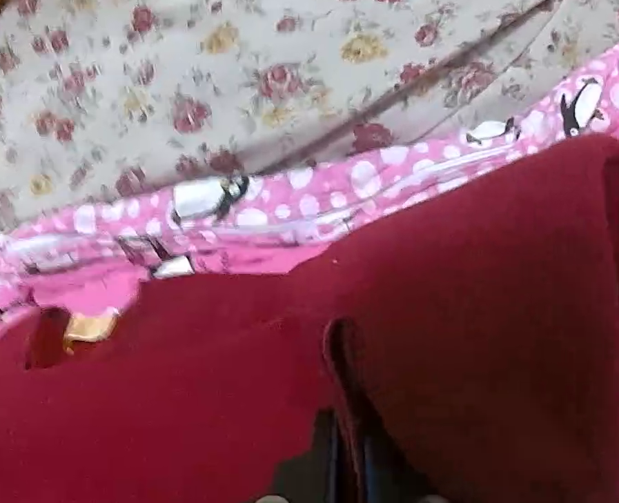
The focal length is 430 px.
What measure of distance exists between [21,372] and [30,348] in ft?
0.067

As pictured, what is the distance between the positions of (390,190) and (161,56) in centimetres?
19.6

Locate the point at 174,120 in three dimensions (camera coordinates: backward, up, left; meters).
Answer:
(-0.271, 0.091, 0.092)

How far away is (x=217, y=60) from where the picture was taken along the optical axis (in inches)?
10.54

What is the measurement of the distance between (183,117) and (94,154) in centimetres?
7.8

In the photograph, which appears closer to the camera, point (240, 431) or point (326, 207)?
point (240, 431)

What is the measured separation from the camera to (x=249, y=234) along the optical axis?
0.839ft

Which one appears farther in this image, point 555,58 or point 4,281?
point 4,281

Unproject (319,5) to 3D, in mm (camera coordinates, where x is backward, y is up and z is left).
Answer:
(-256, 171, -3)

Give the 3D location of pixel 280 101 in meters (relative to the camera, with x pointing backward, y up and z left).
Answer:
(-0.255, 0.095, 0.019)

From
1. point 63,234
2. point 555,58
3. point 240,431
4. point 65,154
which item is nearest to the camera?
point 240,431

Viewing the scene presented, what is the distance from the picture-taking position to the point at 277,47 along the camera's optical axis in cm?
26.0

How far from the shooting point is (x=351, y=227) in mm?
255

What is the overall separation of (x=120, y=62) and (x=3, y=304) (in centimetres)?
22.3

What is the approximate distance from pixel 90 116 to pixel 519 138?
11.82 inches

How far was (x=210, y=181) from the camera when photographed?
26.0cm

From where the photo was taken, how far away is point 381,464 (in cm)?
8.6

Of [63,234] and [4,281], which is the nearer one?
[63,234]

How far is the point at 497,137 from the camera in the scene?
0.225 metres

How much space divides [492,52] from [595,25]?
89 mm

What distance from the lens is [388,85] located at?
0.241 meters

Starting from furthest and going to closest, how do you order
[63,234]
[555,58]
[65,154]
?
[65,154] > [63,234] > [555,58]

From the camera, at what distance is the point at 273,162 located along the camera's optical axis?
0.256 metres
